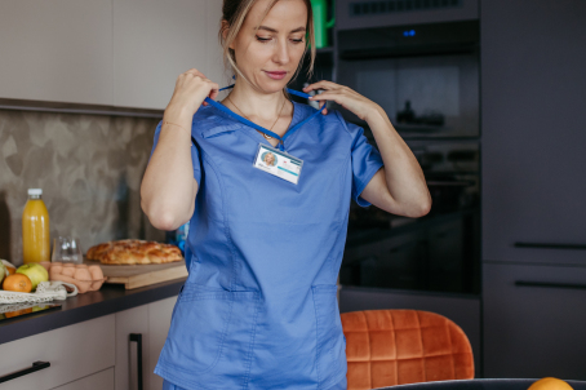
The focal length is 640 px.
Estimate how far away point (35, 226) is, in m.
2.072
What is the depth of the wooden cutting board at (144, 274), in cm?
203.4
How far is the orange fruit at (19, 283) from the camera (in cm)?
174.8
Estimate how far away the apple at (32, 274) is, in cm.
182.7
